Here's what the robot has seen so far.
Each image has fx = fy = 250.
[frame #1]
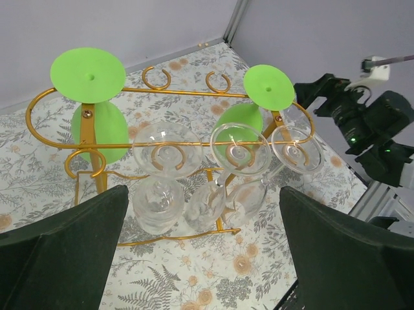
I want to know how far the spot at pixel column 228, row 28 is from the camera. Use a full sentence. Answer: From the lens, the spot at pixel column 228, row 28 is about 94.0 cm away.
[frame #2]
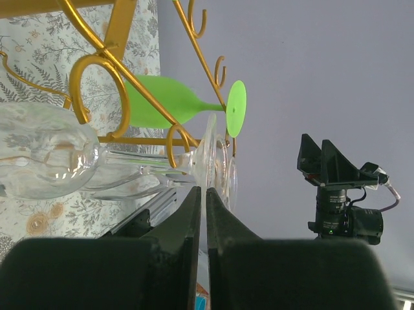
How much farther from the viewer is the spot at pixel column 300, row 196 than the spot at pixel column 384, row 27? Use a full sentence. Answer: The depth offset of the spot at pixel column 300, row 196 relative to the spot at pixel column 384, row 27 is 18.8 cm.
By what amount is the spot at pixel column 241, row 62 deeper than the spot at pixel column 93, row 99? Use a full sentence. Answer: Subtracting the depth of the spot at pixel column 93, row 99 from that of the spot at pixel column 241, row 62 gives 25.4 cm.
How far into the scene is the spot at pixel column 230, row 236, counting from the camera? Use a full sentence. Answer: From where the picture was taken, the spot at pixel column 230, row 236 is about 7.7 cm away.
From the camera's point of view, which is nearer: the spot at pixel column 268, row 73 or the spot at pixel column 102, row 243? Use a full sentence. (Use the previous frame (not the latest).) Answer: The nearer to the camera, of the spot at pixel column 268, row 73 and the spot at pixel column 102, row 243, is the spot at pixel column 102, row 243.
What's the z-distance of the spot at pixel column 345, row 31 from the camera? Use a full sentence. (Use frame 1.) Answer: The spot at pixel column 345, row 31 appears at a camera distance of 68.6 cm.
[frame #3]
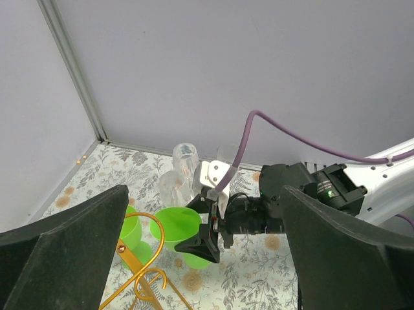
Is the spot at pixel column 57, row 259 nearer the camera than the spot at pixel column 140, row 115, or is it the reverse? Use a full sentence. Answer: Comparing the spot at pixel column 57, row 259 with the spot at pixel column 140, row 115, the nearer to the camera is the spot at pixel column 57, row 259.
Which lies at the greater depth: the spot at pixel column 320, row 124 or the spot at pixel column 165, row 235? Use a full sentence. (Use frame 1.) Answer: Of the spot at pixel column 320, row 124 and the spot at pixel column 165, row 235, the camera is farther from the spot at pixel column 320, row 124.
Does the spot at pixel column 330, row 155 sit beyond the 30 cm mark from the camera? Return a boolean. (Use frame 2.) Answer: true
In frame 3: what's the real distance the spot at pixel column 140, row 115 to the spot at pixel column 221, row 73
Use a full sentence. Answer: The straight-line distance between the spot at pixel column 140, row 115 and the spot at pixel column 221, row 73 is 32.6 cm.
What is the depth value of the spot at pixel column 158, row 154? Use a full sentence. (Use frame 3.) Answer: Looking through the camera, the spot at pixel column 158, row 154 is about 86.9 cm away.
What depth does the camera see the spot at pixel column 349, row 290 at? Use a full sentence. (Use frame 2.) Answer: Measured from the camera, the spot at pixel column 349, row 290 is 3.1 cm away.
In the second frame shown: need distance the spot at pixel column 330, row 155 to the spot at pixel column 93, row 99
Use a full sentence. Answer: The spot at pixel column 330, row 155 and the spot at pixel column 93, row 99 sit about 49.8 cm from each other.
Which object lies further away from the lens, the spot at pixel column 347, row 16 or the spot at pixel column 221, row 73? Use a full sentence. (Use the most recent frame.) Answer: Between the spot at pixel column 347, row 16 and the spot at pixel column 221, row 73, the more distant from the lens is the spot at pixel column 221, row 73.
